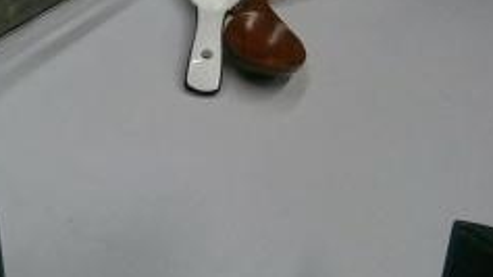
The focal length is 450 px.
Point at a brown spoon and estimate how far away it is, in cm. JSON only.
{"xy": [265, 44], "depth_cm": 21.4}
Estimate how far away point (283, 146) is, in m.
0.198
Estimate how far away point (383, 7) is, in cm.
30.2
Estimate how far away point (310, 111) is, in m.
0.217
